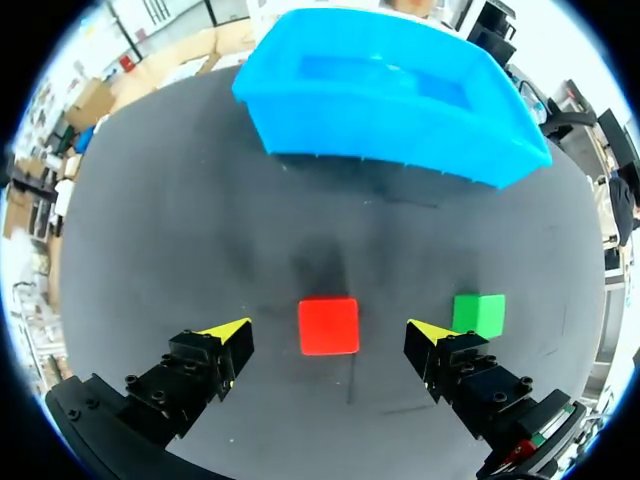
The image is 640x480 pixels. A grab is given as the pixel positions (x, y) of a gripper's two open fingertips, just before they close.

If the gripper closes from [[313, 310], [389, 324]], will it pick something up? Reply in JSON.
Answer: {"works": false, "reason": "finger_hits_object"}

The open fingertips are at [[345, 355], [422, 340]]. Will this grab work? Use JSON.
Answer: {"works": false, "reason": "finger_hits_object"}

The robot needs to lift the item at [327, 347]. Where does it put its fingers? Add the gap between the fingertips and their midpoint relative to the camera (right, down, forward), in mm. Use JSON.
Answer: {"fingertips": [[285, 321], [369, 318]], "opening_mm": 52, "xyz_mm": [-1, 46, 122]}

